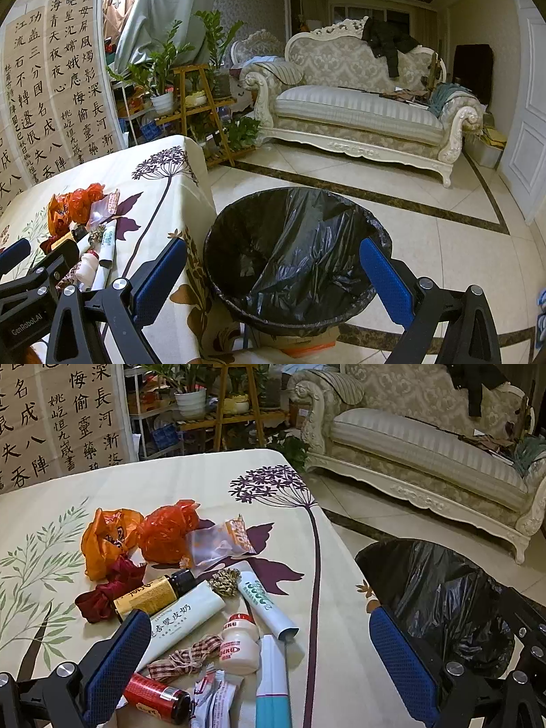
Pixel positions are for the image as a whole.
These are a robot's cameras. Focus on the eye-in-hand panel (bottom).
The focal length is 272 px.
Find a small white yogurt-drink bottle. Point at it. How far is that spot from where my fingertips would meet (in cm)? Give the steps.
Where the fingertips would meet: at (259, 607), depth ≈ 13.1 cm
Small white yogurt-drink bottle: at (239, 642), depth ≈ 16.3 cm
Forward = object depth − fingertip depth = 16.3 − 13.1 = 3.2 cm
Right of the fingertips ≈ -1.2 cm
Down from the fingertips ≈ 3.2 cm
Distance = √(forward² + right² + down²) = √(3.2² + (-1.2)² + 3.2²) = 4.7 cm
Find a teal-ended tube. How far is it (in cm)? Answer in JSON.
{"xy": [274, 704], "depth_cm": 14.4}
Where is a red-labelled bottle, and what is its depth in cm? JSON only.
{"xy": [157, 698], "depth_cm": 13.1}
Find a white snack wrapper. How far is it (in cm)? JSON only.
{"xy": [212, 721], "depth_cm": 13.0}
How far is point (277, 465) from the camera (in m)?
0.42
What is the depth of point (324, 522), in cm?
30.2
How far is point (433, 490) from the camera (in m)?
1.29
